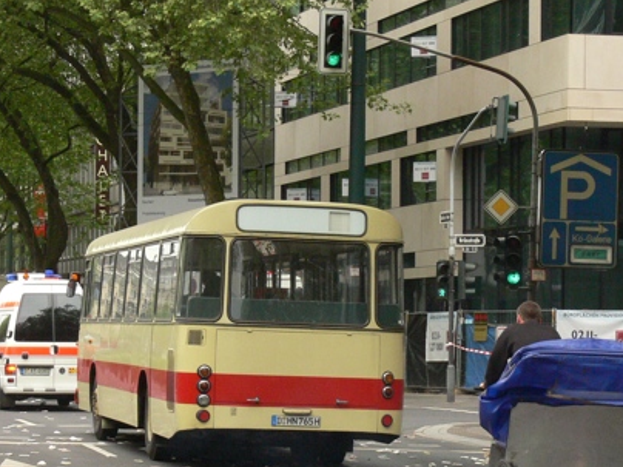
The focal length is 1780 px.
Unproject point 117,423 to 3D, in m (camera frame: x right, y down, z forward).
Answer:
(-2.69, 2.64, 24.58)

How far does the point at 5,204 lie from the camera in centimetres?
6485

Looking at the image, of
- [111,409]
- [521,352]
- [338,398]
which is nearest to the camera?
[521,352]

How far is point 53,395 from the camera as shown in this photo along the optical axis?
35818mm

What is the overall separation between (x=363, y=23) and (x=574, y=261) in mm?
18937

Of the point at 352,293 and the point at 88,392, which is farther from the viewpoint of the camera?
the point at 88,392

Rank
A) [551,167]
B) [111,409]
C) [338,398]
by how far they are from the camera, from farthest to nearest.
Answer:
[551,167] → [111,409] → [338,398]

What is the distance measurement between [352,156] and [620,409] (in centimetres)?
2403

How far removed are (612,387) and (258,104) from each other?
103 ft

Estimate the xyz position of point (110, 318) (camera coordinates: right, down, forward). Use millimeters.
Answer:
(-2773, 1167, 24372)

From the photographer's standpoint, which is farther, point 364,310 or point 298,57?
point 298,57

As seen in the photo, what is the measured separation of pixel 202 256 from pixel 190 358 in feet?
3.85

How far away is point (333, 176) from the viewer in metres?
58.7

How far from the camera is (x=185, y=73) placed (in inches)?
1536

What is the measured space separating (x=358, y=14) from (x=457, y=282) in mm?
9750

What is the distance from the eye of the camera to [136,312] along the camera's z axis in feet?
73.5

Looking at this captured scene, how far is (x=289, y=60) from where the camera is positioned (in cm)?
4047

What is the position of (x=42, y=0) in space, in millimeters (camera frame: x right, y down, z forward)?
(-6104, -5282, 40305)

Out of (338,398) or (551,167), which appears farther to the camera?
(551,167)

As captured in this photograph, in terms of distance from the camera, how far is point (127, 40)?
3926cm

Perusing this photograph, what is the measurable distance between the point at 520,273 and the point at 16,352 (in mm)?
10733

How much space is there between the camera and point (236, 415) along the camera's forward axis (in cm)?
1952

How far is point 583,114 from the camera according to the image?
4359 centimetres
